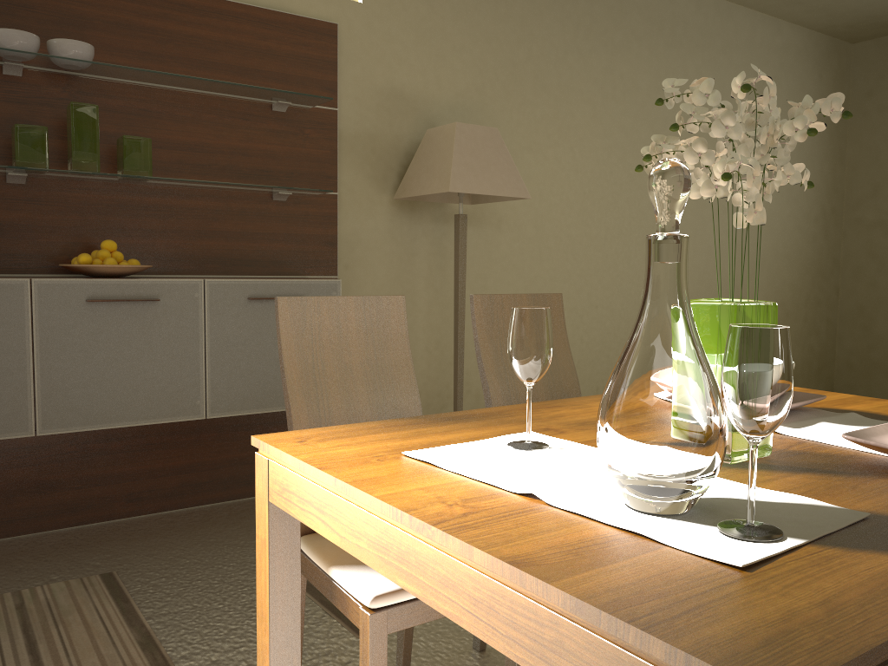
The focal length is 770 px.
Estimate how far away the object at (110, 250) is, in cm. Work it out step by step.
Edges: (71, 261), (139, 261)
Real size ~ 26.7 cm
Size in pixels = 139 - 71 = 68 px
Depth = focal length * real size / size in pixels = 770 * 26.7 / 68 = 302.3 cm
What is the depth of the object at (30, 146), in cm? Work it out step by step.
Edges: (30, 125), (30, 167)
Real size ~ 15.9 cm
Size in pixels = 167 - 125 = 42 px
Depth = focal length * real size / size in pixels = 770 * 15.9 / 42 = 291.5 cm
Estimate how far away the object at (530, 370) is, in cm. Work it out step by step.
Edges: (529, 306), (529, 450)
Real size ~ 23.8 cm
Size in pixels = 450 - 306 = 144 px
Depth = focal length * real size / size in pixels = 770 * 23.8 / 144 = 127.3 cm
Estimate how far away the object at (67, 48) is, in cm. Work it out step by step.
Edges: (46, 45), (94, 51)
Real size ~ 18.3 cm
Size in pixels = sqrt((94 - 46)**2 + (51 - 45)**2) = 48 px
Depth = focal length * real size / size in pixels = 770 * 18.3 / 48 = 293.6 cm
